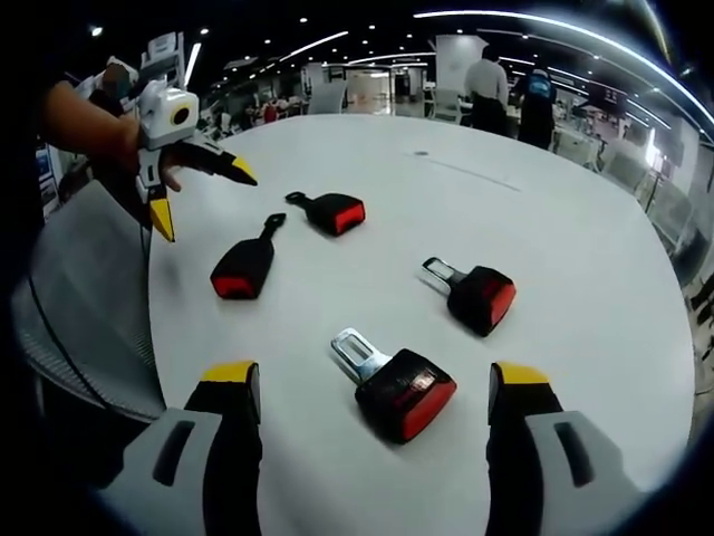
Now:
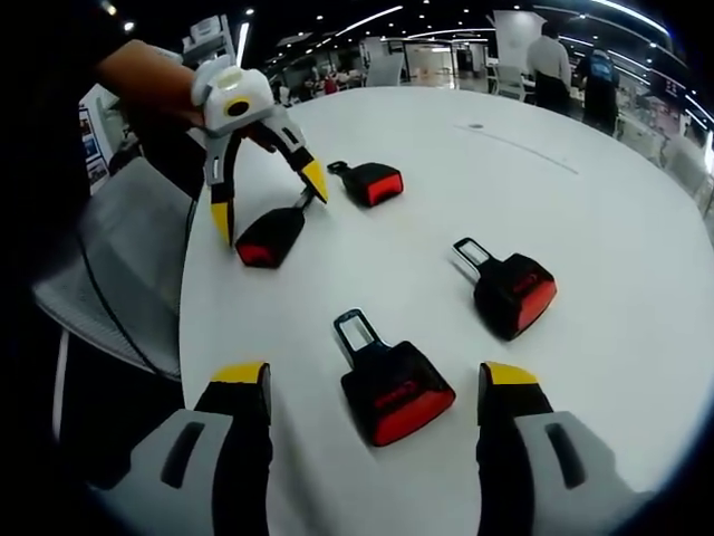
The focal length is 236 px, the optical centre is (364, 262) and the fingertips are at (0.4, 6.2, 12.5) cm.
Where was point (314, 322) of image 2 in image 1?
[307, 345]
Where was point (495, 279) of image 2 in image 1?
[466, 289]
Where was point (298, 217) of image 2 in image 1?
[270, 248]
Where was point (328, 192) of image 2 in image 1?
[290, 222]
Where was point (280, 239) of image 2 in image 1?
[258, 270]
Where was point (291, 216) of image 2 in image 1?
[264, 247]
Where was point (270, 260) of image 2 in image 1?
[249, 291]
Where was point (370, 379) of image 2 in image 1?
[382, 385]
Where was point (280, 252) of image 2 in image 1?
[257, 283]
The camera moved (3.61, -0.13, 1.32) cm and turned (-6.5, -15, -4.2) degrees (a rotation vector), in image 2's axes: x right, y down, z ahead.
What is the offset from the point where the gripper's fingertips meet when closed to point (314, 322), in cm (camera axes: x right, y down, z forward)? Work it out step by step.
Same point in image 1: (307, 345)
Lens distortion: small
With the camera's turn undone = (307, 345) rotated by (6.5, 15, 4.2) degrees = (366, 312)
Shift in x = 366 - 314 = 52 px
Pixels from centre = 366 - 364 = 2 px
Depth = (focal length × move right - pixels from centre × move ahead) / shift = (236 × 3.61 - 2 × 1.32) / 52 = (851.96 - 2.64) / 52 = 849.32 / 52 = 16.3 cm
Right of the camera ≈ -3.6 cm
Down from the camera ≈ 4.3 cm
From the fingertips = (right, down, depth) - fingertips = (-3.6, 4.3, 16.3) - (0.4, 6.2, 12.5) = (-4.0, -1.9, 3.8) cm
Between the fingers? no
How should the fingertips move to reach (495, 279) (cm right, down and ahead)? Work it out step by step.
Same point in image 1: (466, 289)
Lens distortion: too large to triangulate
Depth by eye ≈ 13.3 cm
Right of the camera ≈ 8.3 cm
Down from the camera ≈ 1.1 cm
From the fingertips = (right, down, depth) - fingertips = (8.3, 1.1, 13.3) - (0.4, 6.2, 12.5) = (7.9, -5.1, 0.8) cm
Between the fingers? no
